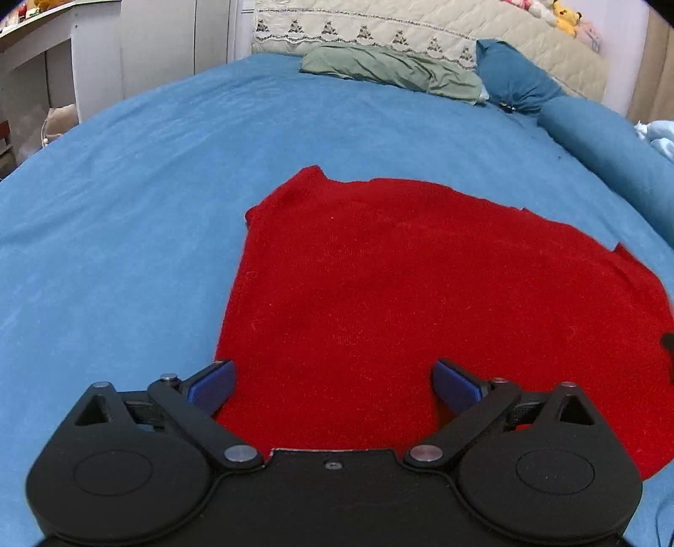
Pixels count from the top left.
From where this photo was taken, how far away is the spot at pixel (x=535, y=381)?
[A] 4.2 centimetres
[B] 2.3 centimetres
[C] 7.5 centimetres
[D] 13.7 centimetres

D

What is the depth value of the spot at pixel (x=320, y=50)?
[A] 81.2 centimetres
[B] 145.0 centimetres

A

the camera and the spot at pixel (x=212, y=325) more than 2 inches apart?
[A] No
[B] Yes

B

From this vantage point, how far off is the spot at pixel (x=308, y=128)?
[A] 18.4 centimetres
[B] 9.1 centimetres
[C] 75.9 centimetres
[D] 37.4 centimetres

D

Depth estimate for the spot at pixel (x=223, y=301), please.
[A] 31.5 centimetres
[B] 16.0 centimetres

B

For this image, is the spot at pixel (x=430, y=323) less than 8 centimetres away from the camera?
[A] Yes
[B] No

B

